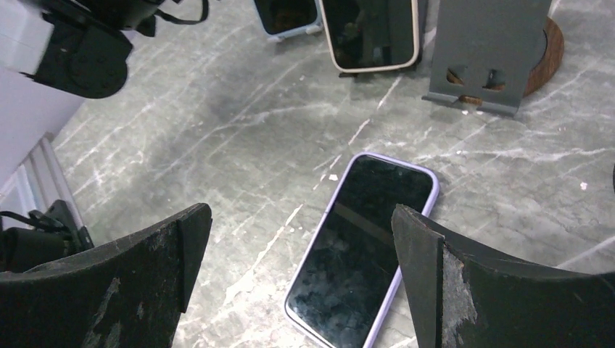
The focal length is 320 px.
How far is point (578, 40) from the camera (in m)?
0.237
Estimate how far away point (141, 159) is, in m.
0.427
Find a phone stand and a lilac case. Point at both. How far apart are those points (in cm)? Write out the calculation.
Phone stand: at (498, 50), depth ≈ 21.8 cm
Lilac case: at (310, 333), depth ≈ 24.1 cm
Gap across the image ≈ 24.7 cm
Depth gap = 24.1 − 21.8 = 2.3 cm
Straight-line distance = √(gap across the image² + depth gap²) = √(24.7² + 2.3²) = 24.8 cm
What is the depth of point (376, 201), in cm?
24.8
